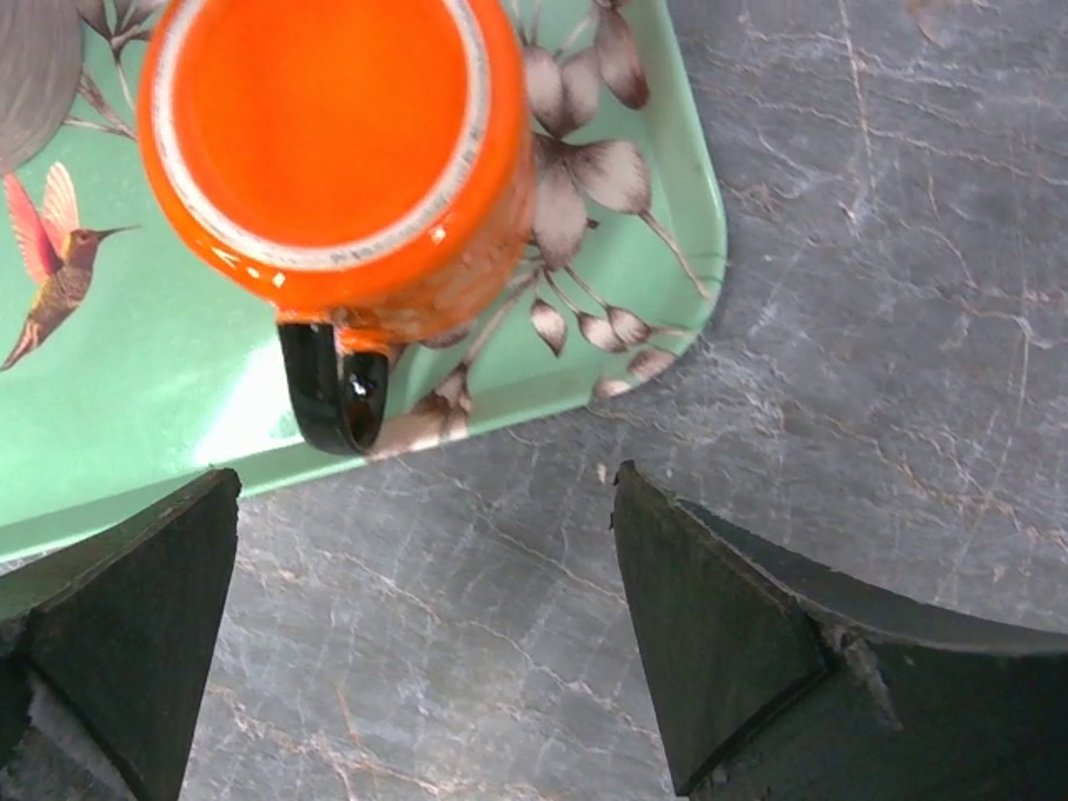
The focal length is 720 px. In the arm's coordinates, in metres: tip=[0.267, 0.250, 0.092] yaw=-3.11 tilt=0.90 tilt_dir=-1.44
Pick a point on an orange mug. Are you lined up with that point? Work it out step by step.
Orange mug: pixel (334, 137)
Spot straight below the gripper: (459, 456)
Gap right in the image ≈ -0.017 m
Gap up in the image ≈ 0.071 m
Image right, in the arm's axes = (cos(yaw), sin(yaw)) = (cos(-3.11), sin(-3.11)) = (-1.000, -0.032)
Image up, in the arm's axes = (-sin(yaw), cos(yaw)) = (0.032, -1.000)
Move = gap right · image right + gap up · image up = -0.017 · (-1.000, -0.032) + 0.071 · (0.032, -1.000) = (0.019, -0.070) m
Goal = tip + move = (0.267, 0.250) + (0.019, -0.070) = (0.286, 0.180) m
Length of the move = √(0.019² + (-0.070)²) = 0.073 m
Lined up (within 0.02 m)? 0.073 ≥ 0.02, so no
